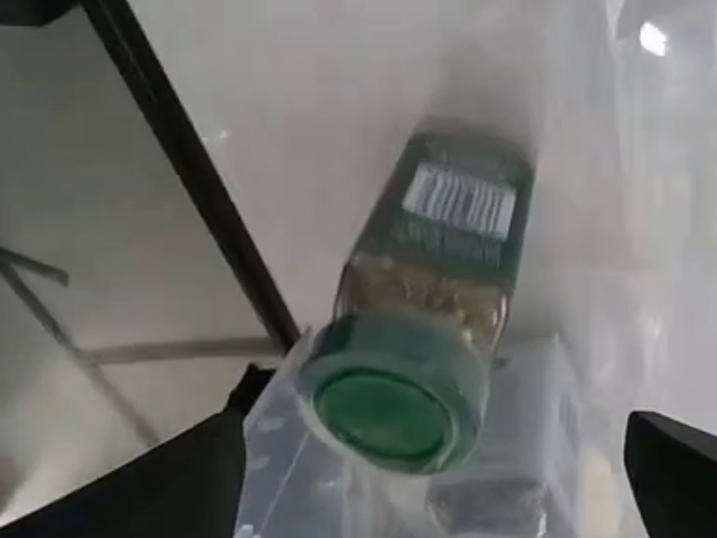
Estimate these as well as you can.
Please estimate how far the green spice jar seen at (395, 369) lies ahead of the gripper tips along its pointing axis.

Looks like 28 millimeters.

